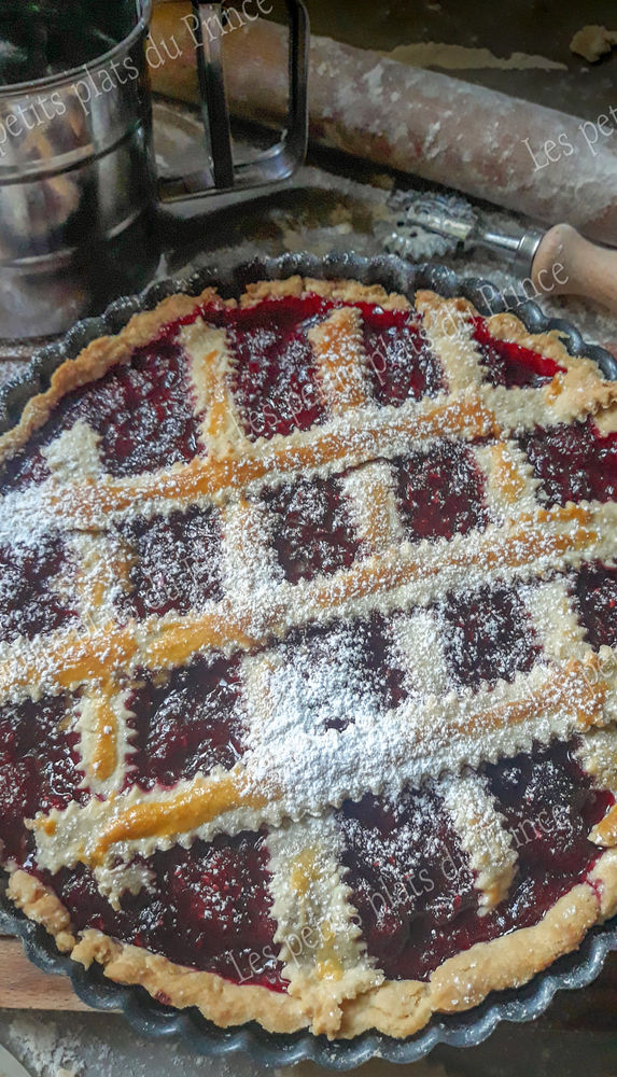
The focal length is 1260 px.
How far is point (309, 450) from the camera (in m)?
0.506
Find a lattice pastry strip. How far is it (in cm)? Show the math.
Location: (318, 921)
Opposite edges: (298, 824), (335, 1029)
Size in the image = sqrt((335 - 298)^2 + (1029 - 824)^2) = 208 px
Real size: about 7.2 cm
Depth = focal length * real size / size in the image = 1260 * 7.2 / 208 = 43.6 cm
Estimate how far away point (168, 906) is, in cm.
44.3
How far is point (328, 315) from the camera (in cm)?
54.3
